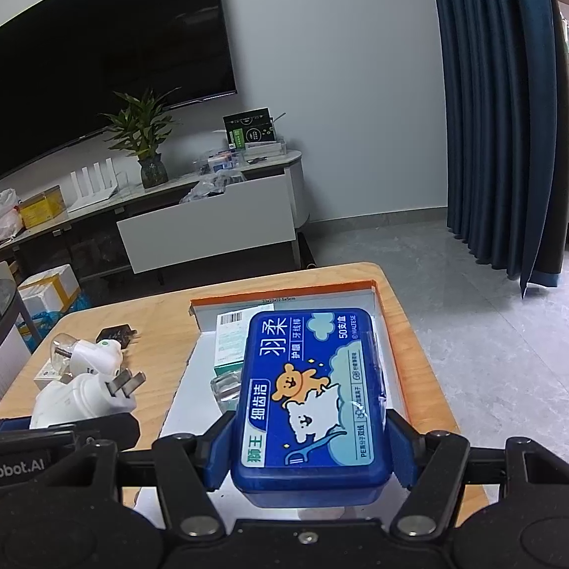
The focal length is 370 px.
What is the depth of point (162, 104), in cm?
113.9
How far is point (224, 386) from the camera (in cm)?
33.2
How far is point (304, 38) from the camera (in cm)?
115.9
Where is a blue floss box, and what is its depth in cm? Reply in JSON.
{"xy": [309, 444], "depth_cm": 11.5}
